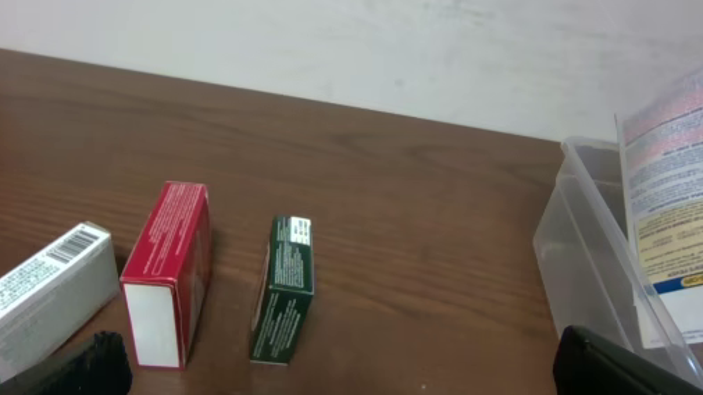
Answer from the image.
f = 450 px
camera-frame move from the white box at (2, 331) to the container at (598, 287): 32.8 centimetres to the right, 0.8 centimetres up and 6.4 centimetres forward
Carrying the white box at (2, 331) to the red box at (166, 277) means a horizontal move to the right in the frame.
